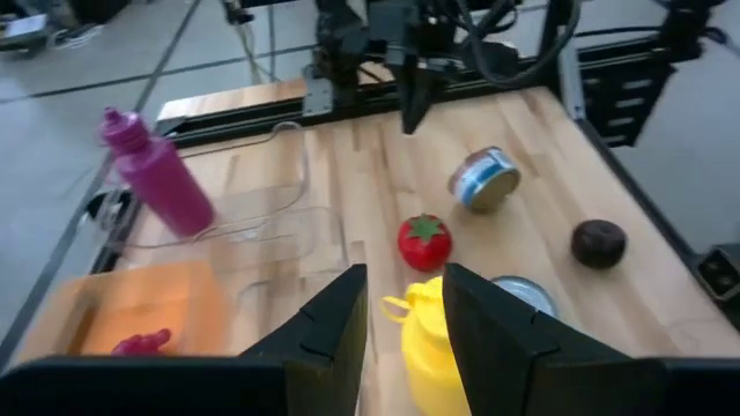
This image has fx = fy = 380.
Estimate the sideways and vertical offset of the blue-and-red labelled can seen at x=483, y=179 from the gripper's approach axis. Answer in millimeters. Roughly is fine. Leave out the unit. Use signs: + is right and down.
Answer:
122, 63
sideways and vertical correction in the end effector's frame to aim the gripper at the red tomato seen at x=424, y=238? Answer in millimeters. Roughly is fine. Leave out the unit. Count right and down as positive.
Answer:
47, 117
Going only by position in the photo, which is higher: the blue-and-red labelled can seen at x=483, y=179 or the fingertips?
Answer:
the blue-and-red labelled can seen at x=483, y=179
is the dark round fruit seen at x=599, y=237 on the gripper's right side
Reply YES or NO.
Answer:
YES
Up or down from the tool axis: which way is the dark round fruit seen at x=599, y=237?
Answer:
down
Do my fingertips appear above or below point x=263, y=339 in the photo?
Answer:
above
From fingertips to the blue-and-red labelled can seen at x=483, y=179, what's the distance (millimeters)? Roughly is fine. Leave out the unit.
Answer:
369
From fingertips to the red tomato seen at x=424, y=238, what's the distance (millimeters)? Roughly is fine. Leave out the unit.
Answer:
316
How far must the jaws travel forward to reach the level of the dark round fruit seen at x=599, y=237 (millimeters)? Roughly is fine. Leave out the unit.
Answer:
277
